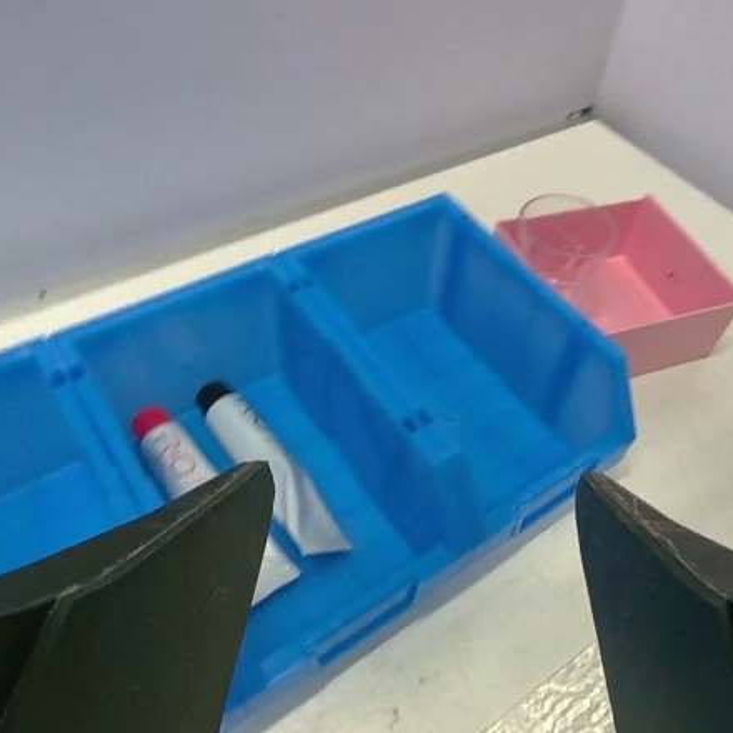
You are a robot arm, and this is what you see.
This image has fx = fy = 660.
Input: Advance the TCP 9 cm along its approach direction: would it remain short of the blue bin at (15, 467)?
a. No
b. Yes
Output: b
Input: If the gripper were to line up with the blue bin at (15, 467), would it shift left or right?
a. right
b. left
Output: b
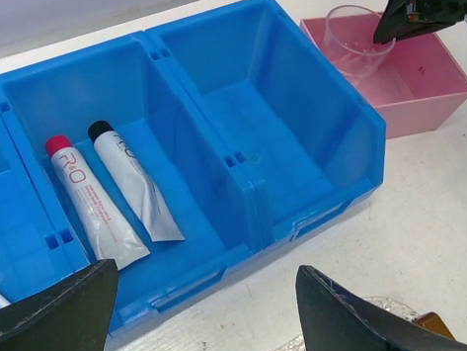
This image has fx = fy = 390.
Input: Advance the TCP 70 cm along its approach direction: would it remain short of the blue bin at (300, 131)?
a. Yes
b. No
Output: b
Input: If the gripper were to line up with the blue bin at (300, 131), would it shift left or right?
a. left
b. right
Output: b
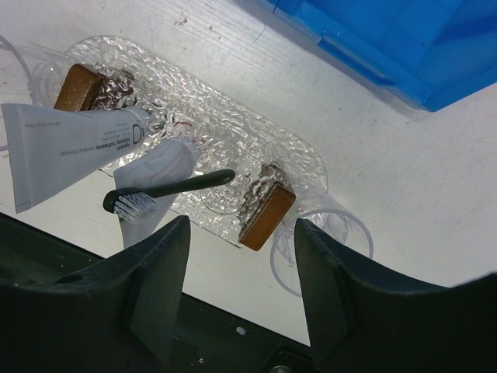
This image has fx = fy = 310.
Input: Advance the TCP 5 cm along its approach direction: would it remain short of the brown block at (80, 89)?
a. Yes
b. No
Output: a
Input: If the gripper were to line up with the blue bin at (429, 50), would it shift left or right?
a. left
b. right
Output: b
